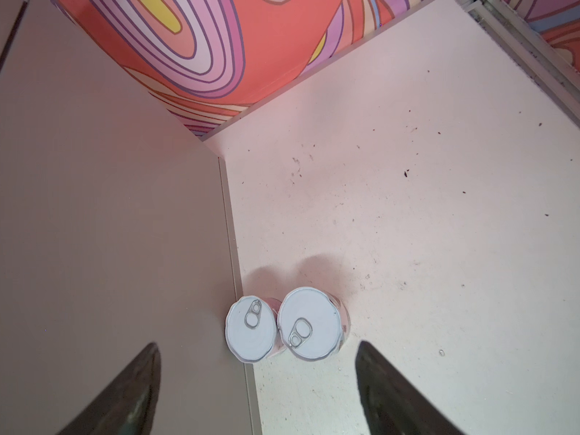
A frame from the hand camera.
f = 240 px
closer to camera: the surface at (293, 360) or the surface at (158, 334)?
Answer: the surface at (158, 334)
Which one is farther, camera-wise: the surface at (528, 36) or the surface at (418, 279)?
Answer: the surface at (528, 36)
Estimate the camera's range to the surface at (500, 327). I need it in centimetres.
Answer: approximately 28.7 centimetres
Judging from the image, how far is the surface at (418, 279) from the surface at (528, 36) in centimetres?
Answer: approximately 36.8 centimetres
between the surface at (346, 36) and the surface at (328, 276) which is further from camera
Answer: the surface at (346, 36)
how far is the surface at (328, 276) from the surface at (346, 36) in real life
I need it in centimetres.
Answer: approximately 42.1 centimetres
